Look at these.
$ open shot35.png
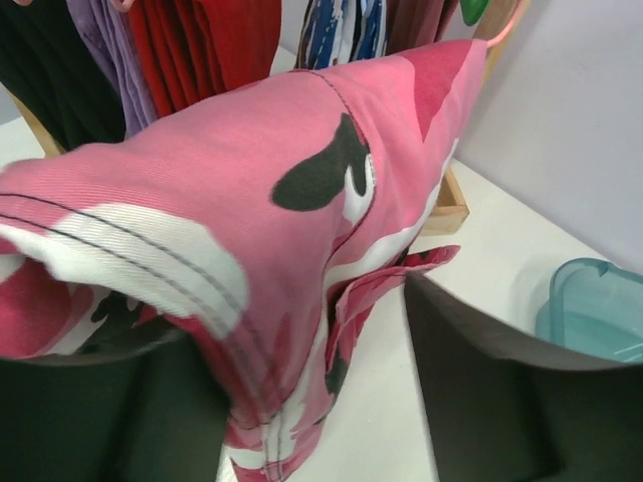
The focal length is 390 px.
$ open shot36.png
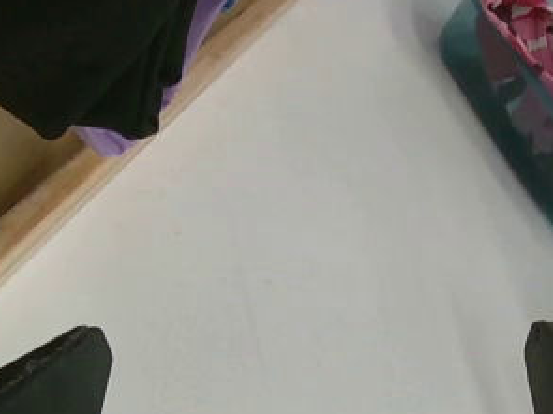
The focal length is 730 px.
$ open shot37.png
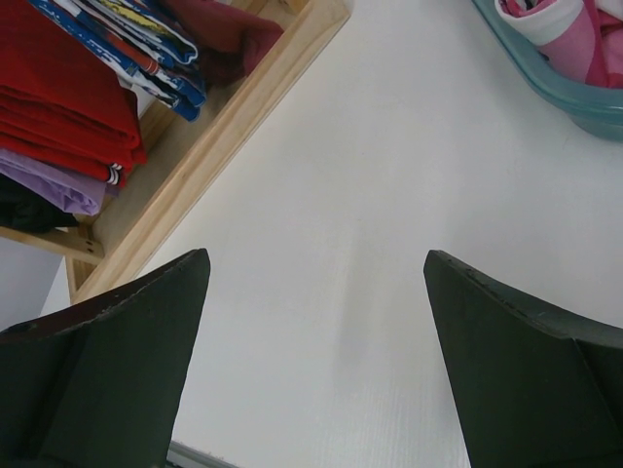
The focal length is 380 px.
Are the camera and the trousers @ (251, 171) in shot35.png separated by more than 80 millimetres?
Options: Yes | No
Yes
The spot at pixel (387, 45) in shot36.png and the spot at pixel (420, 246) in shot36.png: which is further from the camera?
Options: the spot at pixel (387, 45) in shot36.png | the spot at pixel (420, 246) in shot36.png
the spot at pixel (387, 45) in shot36.png
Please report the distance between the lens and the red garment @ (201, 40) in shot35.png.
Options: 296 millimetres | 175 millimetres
296 millimetres
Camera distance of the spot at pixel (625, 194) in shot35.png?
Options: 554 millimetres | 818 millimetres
554 millimetres
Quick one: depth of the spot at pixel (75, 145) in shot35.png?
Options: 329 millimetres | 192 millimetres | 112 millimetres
329 millimetres
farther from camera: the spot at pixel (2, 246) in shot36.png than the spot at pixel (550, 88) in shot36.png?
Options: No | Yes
No
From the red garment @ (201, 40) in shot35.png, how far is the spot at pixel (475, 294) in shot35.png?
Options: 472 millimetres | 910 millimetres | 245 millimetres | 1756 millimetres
472 millimetres
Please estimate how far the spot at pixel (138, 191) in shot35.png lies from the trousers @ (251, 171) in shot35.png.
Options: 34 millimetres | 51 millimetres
34 millimetres
